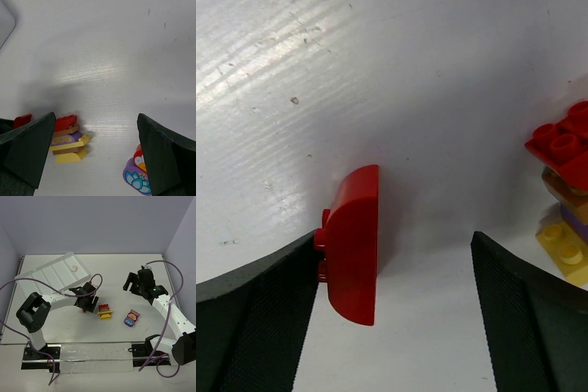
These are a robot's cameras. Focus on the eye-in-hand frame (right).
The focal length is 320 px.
> Tell me the distance from the viewpoint to pixel (205, 161).
Its depth is about 13.7 centimetres.
> How far does the camera sit from the single red lego located at (354, 245)?
About 11.7 centimetres.
> Looking at this photo, what's the depth of pixel (311, 57)?
Somewhere near 11.8 centimetres.
> I want the one farther from the camera, pixel (491, 344) or pixel (539, 214).
The more distant is pixel (539, 214).
> Estimate how far pixel (491, 344) lies from the single red lego located at (354, 245) in the physical scene.
Around 6.0 centimetres, point to point.
> At what distance from the camera does pixel (408, 236) appear?
I'd estimate 15.4 centimetres.
> Please tell me the depth of pixel (554, 354) as seen from the camera.
The depth is 6.2 centimetres.
> Report the depth value at pixel (207, 170).
13.9 centimetres from the camera.
